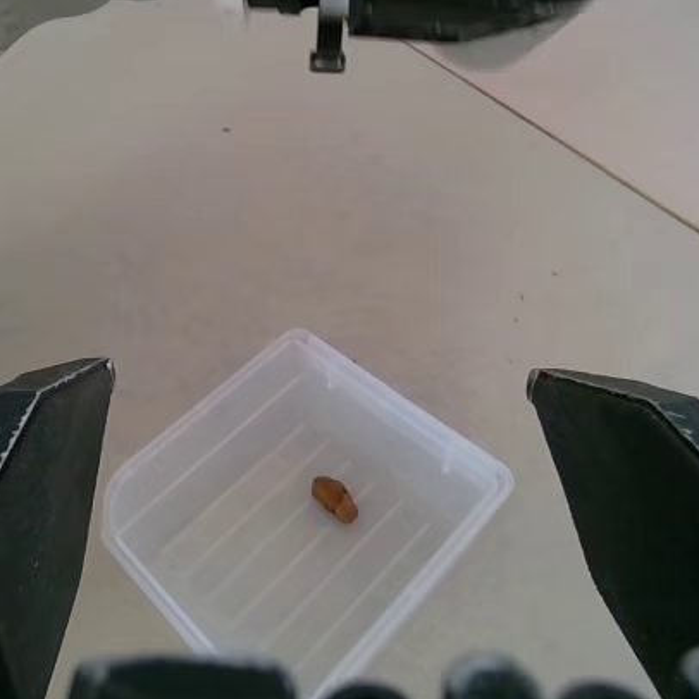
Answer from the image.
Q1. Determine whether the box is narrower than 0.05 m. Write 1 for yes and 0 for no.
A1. 0

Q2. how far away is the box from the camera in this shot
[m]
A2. Looks like 0.280 m.

